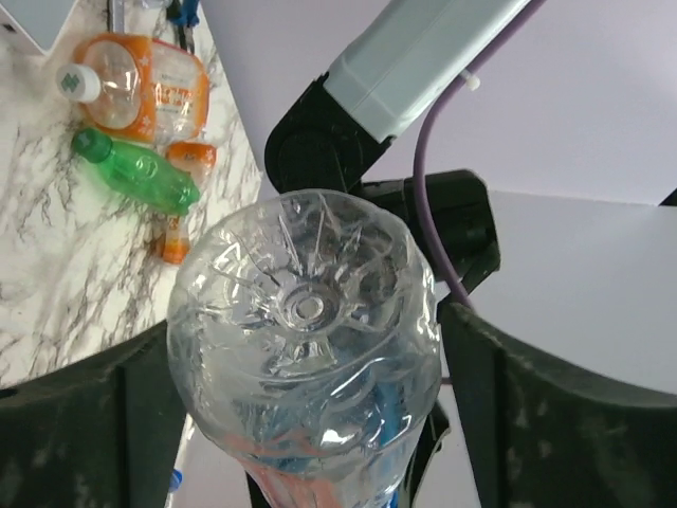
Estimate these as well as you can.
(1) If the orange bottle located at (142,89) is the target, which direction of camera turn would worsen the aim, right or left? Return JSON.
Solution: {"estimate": "right"}
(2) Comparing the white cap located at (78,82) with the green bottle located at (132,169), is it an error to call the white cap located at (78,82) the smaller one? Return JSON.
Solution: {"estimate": "no"}
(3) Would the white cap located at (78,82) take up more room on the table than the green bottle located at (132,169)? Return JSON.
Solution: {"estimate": "no"}
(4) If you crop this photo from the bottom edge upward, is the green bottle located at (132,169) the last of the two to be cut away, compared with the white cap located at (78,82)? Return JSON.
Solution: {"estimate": "no"}
